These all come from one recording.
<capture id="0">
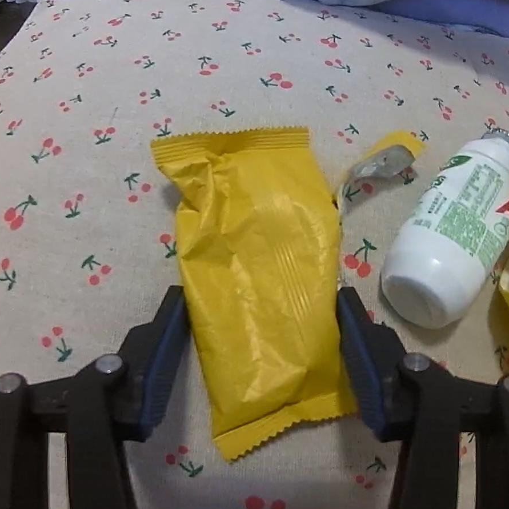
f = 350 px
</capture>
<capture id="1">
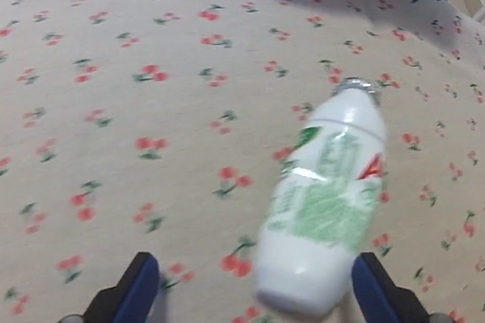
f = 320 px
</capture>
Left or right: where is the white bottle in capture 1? right
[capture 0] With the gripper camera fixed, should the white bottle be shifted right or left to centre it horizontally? left
